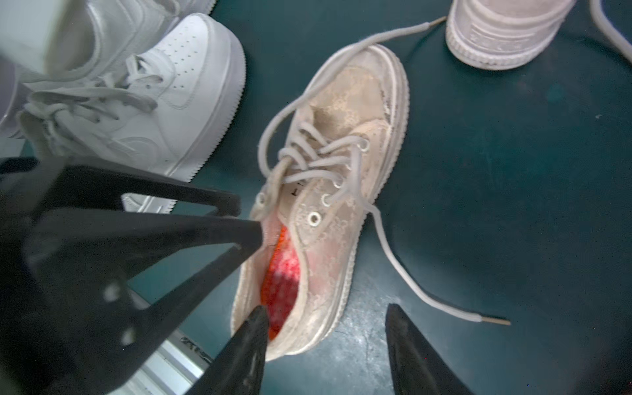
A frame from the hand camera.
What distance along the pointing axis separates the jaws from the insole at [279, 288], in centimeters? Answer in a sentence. Ignoring sideways offset, the insole at [279, 288] is ahead of the fingertips along the approach axis by 6.1 cm.
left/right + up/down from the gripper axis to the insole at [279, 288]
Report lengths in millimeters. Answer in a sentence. The alignment correction needed for the insole at [279, 288] in gripper coordinates is 30 mm to the left and 49 mm down.
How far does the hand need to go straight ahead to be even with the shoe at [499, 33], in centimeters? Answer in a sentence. The forward distance from the fingertips along the approach axis to the shoe at [499, 33] is 13.0 cm.
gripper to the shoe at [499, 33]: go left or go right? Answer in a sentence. With the gripper as reference, the shoe at [499, 33] sits to the right.
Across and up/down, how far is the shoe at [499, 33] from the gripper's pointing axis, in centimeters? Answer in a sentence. The sideways and vertical offset from the gripper's axis to the shoe at [499, 33] is 13.0 cm to the right and 11.4 cm up.
